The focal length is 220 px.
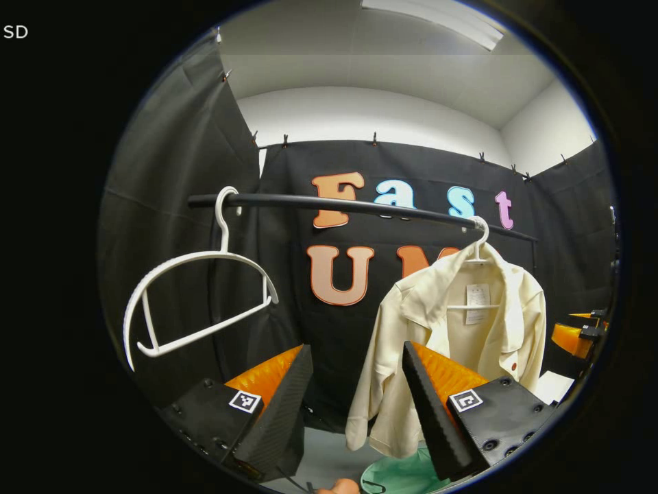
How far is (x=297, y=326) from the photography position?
1051 millimetres

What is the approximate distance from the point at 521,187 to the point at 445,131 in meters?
0.971

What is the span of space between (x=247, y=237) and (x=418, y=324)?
0.947 metres

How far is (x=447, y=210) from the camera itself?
95.3 cm

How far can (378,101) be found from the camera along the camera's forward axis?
152.3 centimetres

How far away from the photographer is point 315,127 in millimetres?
1444

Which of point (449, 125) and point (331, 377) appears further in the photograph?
point (449, 125)

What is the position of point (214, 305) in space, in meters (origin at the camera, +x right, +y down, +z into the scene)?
(-0.142, 0.079, 0.233)

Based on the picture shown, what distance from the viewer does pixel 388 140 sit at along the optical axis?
41.72 inches

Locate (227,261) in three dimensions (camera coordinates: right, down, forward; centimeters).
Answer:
(-45.6, 7.2, 90.5)

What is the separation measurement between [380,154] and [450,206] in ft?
1.566

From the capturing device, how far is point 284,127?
4.785 feet

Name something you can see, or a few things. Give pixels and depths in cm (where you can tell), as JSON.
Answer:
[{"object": "cream jacket", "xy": [454, 337], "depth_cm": 31.9}, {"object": "black rail", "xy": [358, 205], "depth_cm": 26.1}, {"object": "empty white hanger", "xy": [193, 302]}, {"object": "green laundry hamper", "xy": [399, 473]}]

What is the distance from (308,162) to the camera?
1092mm

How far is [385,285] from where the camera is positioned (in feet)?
2.990

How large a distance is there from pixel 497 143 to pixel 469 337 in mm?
2436

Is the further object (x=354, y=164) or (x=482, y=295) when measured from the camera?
(x=354, y=164)

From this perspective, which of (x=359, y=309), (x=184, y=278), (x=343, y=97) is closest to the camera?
(x=184, y=278)
